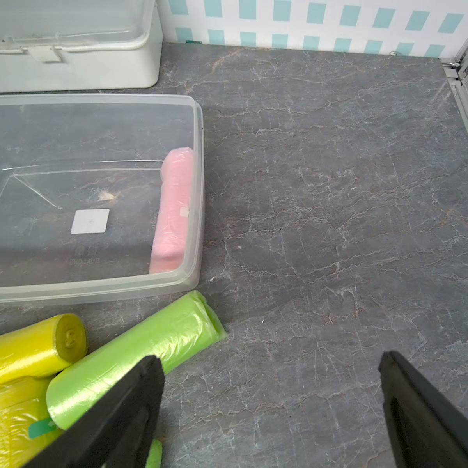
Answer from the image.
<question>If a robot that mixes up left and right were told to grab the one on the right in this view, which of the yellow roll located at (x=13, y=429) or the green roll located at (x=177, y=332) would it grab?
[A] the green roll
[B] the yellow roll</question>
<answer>B</answer>
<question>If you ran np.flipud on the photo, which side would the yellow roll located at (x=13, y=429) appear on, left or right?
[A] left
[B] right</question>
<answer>A</answer>
